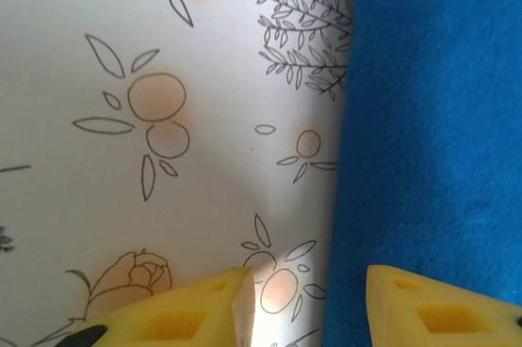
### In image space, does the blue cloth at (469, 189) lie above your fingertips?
yes

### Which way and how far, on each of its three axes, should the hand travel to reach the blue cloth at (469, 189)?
right: 4.9 cm; up: 1.1 cm; forward: 2.8 cm

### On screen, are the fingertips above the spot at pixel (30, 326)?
yes

